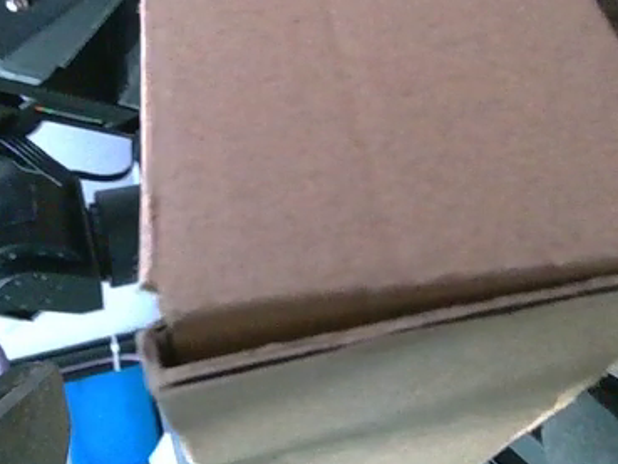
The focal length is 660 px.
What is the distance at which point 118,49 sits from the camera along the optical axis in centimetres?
24.1

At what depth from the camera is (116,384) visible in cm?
86.6

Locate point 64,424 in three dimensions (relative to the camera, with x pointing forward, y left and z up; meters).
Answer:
(0.096, 0.035, -0.027)

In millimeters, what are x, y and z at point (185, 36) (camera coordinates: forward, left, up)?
(64, 12, 20)

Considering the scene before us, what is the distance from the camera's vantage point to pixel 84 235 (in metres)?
0.378

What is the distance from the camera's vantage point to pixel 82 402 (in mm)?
855

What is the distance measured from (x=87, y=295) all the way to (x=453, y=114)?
36.3cm

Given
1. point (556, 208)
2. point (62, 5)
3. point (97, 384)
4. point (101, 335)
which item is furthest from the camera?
point (97, 384)

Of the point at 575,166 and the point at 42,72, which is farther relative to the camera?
the point at 42,72

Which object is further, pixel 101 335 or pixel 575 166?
pixel 101 335

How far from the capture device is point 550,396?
0.265 feet

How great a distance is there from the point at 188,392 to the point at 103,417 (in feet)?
2.890

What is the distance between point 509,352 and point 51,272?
339 millimetres

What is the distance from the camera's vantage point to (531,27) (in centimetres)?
6.2

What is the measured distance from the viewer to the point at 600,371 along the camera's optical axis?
75mm

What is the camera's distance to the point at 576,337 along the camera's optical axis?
62 mm

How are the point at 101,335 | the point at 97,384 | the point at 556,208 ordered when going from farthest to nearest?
1. the point at 97,384
2. the point at 101,335
3. the point at 556,208

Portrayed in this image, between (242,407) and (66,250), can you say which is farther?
(66,250)

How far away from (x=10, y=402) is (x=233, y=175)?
47 mm

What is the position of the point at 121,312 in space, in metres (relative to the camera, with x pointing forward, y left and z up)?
(0.751, 0.213, -0.090)

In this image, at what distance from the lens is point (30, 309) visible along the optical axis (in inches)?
14.98

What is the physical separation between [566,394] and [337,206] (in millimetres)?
46
